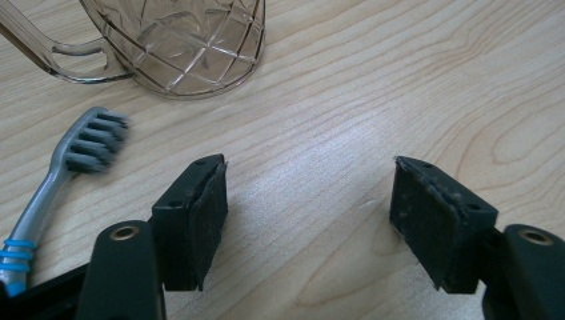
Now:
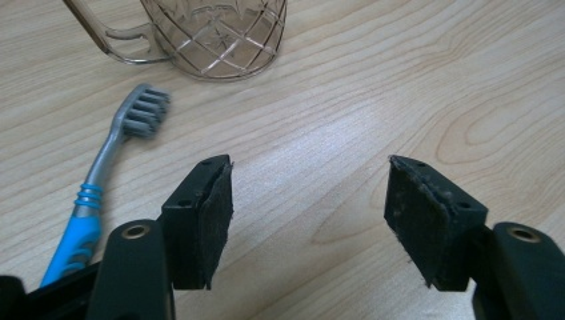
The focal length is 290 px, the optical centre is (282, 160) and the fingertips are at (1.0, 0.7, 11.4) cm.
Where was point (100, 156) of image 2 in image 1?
[33, 202]
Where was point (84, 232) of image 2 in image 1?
out of view
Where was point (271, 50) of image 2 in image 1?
[248, 58]
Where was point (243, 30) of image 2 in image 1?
[208, 38]
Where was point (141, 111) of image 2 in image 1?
[89, 141]
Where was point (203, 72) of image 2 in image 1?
[168, 89]
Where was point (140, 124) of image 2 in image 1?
[87, 158]
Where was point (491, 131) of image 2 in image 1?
[525, 145]
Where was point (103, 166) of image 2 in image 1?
[36, 213]
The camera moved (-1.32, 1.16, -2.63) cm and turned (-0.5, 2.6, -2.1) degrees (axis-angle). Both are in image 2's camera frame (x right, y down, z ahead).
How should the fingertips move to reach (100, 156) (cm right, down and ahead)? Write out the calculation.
Same point in image 1: (33, 202)
Lens distortion: small
Corrected for the turn = (33, 202) rotated by (0.5, -2.6, 2.1) degrees = (8, 191)
Parallax in x = 8 - 100 = -92 px
Pixels from centre = 8 - 282 = -274 px
Depth = (focal length · move right - pixels from centre · move ahead) / parallax = (290 · (-1.32) - (-274) · (-2.63)) / (-92) = (-382.8 - 720.62) / (-92) = -1103.42 / (-92) = 12.0 cm
Right of the camera = (x - centre x) · depth / focal length = (100 - 282) · 12.0 / 290 = -7.5 cm
Down from the camera = (y - centre y) · depth / focal length = (156 - 160) · 12.0 / 290 = -0.2 cm
From the fingertips = (right, down, depth) - fingertips = (-7.5, -0.2, 12.0) - (1.0, 0.7, 11.4) = (-8.5, -0.9, 0.6) cm
Between the fingers? no
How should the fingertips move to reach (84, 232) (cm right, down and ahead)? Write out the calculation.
Same point in image 1: out of view, so can't triangulate
Depth ≈ 10.3 cm
Right of the camera = (x - centre x) · depth / focal length = (84 - 282) · 10.3 / 290 = -7.0 cm
Down from the camera = (y - centre y) · depth / focal length = (232 - 160) · 10.3 / 290 = 2.6 cm
From the fingertips = (right, down, depth) - fingertips = (-7.0, 2.6, 10.3) - (1.0, 0.7, 11.4) = (-8.0, 1.9, -1.1) cm
Between the fingers? no
